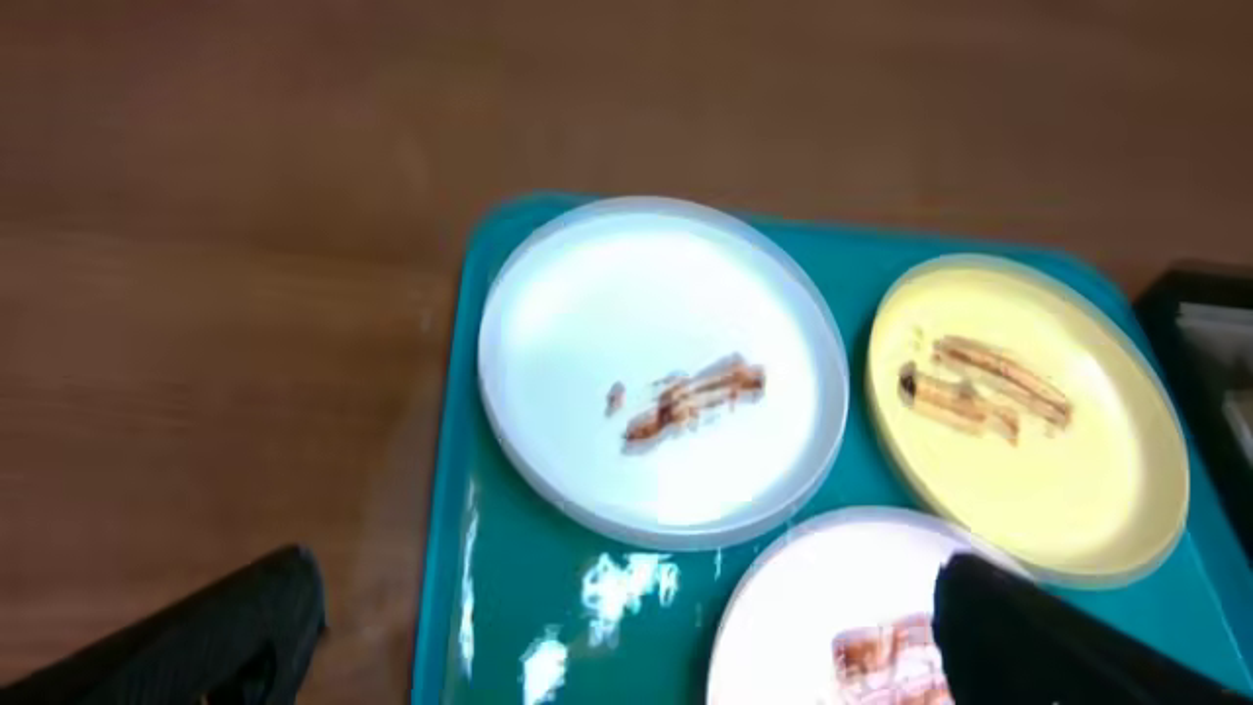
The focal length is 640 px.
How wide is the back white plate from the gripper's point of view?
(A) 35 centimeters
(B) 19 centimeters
B

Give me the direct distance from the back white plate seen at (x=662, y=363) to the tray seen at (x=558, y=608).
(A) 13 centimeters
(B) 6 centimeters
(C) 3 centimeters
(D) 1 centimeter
A

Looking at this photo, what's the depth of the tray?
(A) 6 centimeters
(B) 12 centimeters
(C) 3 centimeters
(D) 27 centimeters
D

